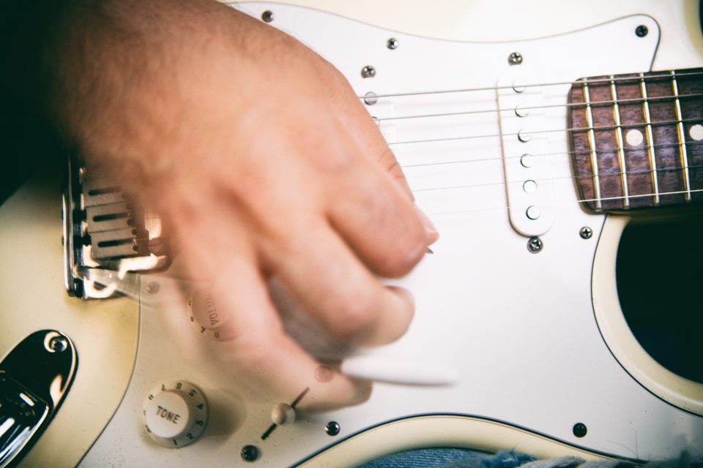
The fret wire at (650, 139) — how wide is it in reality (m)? approx. 0.003 m
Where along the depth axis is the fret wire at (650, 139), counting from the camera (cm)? approx. 20.3 cm
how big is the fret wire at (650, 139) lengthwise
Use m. approx. 0.058 m
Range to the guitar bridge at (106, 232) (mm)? approx. 183 mm
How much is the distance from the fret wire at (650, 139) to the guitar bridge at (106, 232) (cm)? approx. 23.1 cm
